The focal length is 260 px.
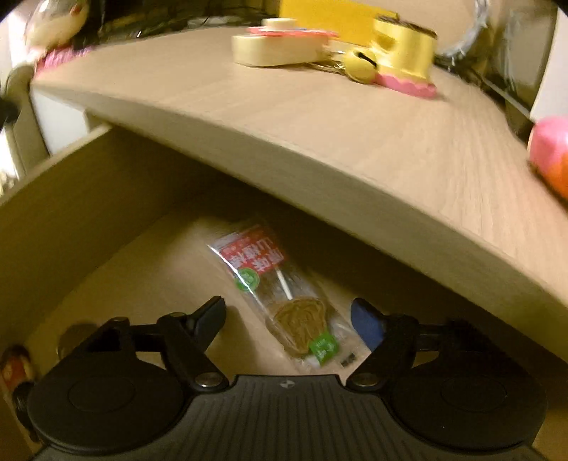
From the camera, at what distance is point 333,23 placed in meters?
0.338

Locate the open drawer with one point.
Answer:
(89, 199)

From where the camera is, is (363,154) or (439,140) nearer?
(363,154)

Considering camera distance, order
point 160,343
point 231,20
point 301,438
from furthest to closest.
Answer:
1. point 231,20
2. point 160,343
3. point 301,438

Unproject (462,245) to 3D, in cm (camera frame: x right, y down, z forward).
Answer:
(5.4, 0.2, 6.9)

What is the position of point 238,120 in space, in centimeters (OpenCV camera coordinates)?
(-2.0, -4.7, 9.8)

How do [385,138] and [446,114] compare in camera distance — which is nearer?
[385,138]

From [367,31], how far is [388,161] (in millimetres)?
419

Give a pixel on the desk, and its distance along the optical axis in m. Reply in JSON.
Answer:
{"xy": [355, 135], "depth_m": 0.098}

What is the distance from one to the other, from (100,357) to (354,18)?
1.678ft

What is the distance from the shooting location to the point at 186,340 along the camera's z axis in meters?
0.072

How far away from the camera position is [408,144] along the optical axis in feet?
0.332

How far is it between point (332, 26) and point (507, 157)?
384 millimetres

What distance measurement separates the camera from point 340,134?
0.098 m

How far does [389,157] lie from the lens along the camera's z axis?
0.295ft

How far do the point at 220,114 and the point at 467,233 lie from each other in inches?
4.06

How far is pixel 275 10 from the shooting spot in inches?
20.31

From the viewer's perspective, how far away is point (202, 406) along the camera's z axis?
0.046 metres

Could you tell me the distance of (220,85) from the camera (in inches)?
5.16

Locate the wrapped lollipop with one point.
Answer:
(280, 294)
